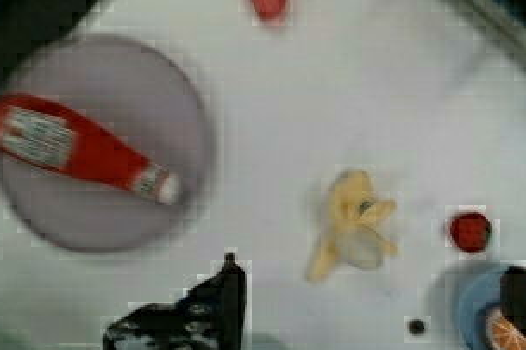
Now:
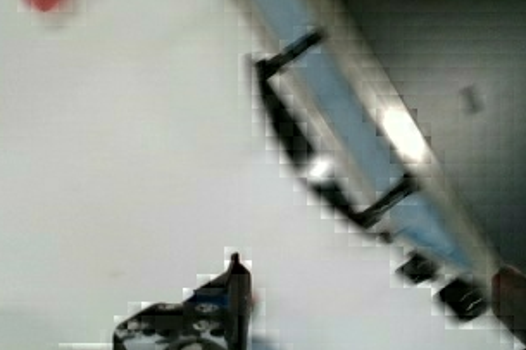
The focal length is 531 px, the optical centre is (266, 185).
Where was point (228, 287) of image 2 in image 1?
on the gripper
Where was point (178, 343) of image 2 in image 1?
on the gripper
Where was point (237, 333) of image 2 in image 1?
on the gripper
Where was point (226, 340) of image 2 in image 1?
on the gripper
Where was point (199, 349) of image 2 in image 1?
on the gripper
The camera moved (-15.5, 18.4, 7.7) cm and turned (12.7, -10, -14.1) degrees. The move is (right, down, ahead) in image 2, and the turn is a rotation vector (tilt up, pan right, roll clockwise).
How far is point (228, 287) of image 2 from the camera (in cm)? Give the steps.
Match in image 1: it moves with the camera, so can't triangulate
Depth ~ 13.8 cm
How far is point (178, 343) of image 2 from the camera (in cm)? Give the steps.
Match in image 1: it moves with the camera, so can't triangulate
Depth ~ 10.7 cm
